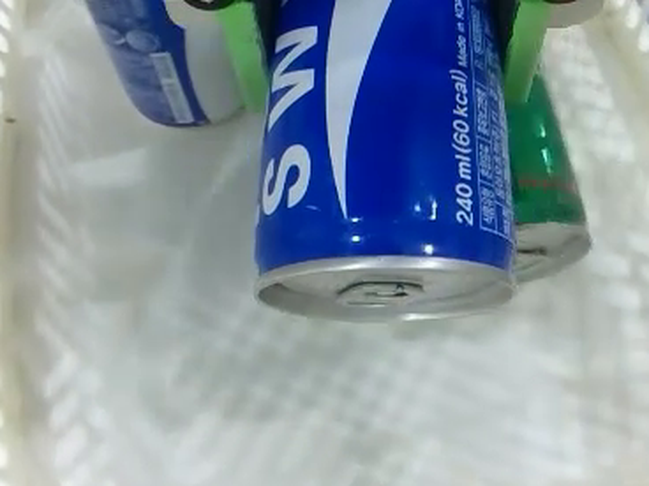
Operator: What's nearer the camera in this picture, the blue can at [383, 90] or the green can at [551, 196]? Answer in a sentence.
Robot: Weighing the blue can at [383, 90] against the green can at [551, 196] for camera distance, the nearer is the blue can.
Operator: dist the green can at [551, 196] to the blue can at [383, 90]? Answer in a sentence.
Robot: Between the green can at [551, 196] and the blue can at [383, 90], the distance is 0.060 m.
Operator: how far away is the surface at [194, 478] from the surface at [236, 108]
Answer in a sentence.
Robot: The distance separating the surface at [236, 108] and the surface at [194, 478] is roughly 0.119 m.
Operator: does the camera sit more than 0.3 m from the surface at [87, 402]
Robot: no
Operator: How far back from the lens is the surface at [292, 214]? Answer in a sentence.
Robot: The range from the camera to the surface at [292, 214] is 0.108 m.
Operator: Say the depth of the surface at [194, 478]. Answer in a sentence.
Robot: From the viewpoint of this photo, the surface at [194, 478] is 0.175 m away.
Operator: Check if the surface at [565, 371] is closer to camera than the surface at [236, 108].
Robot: yes
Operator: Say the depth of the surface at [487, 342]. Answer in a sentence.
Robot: The image puts the surface at [487, 342] at a depth of 0.186 m.
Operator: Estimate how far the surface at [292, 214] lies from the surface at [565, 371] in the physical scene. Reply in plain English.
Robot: Straight-line distance, the surface at [565, 371] to the surface at [292, 214]: 0.116 m.
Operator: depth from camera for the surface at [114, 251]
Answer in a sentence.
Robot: The surface at [114, 251] has a depth from the camera of 0.200 m.
